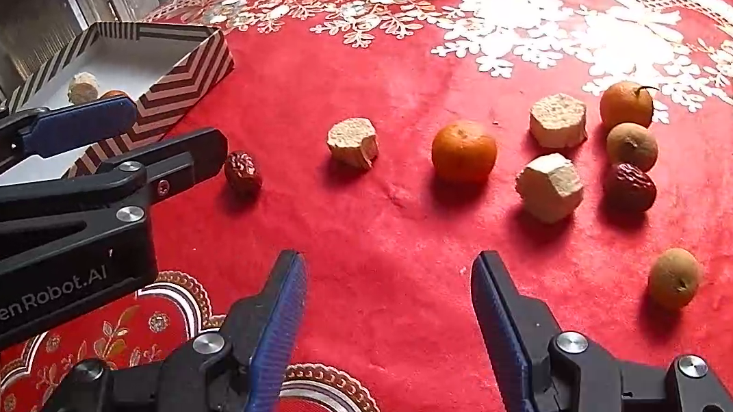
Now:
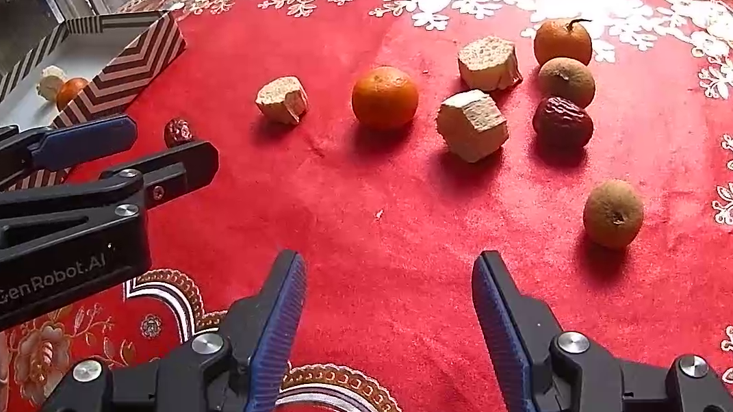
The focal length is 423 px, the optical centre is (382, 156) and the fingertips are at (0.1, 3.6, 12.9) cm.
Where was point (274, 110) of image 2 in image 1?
[347, 153]
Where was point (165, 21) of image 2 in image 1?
[216, 40]
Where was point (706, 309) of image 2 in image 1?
out of view
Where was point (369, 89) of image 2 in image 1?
[453, 145]
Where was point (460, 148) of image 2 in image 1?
[538, 209]
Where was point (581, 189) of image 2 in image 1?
[643, 252]
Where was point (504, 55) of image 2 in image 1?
[577, 116]
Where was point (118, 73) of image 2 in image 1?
[165, 92]
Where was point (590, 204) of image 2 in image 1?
[657, 270]
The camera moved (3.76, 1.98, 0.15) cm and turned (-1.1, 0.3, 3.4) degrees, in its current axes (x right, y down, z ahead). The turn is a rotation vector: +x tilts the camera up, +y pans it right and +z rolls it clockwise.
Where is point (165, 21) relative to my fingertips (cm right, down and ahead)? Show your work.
In image 1: (216, 40)
Lens distortion: too large to triangulate
Estimated depth: about 28.4 cm
Right of the camera: about -16.7 cm
Down from the camera: about -10.4 cm
Offset = (right, down, depth) - fingertips = (-16.7, -10.4, 28.4) - (0.1, 3.6, 12.9) = (-16.8, -14.0, 15.5) cm
Between the fingers? no
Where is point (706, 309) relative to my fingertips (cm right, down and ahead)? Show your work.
In image 1: out of view, so can't triangulate
Estimated depth: about 11.6 cm
Right of the camera: about 12.2 cm
Down from the camera: about 5.8 cm
Offset = (right, down, depth) - fingertips = (12.2, 5.8, 11.6) - (0.1, 3.6, 12.9) = (12.1, 2.2, -1.3) cm
Between the fingers? no
